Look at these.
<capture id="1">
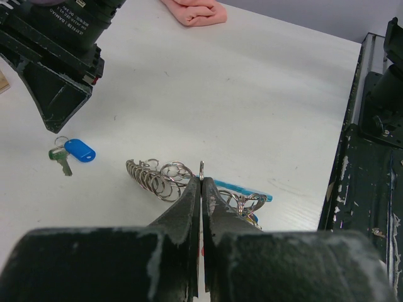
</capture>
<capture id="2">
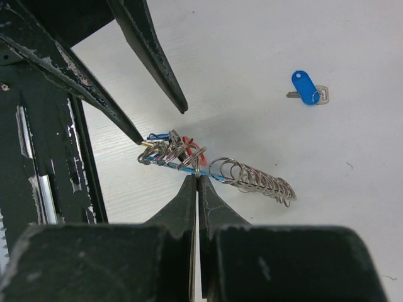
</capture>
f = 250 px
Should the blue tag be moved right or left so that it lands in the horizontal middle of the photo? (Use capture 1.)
Right.
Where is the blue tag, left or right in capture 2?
Right.
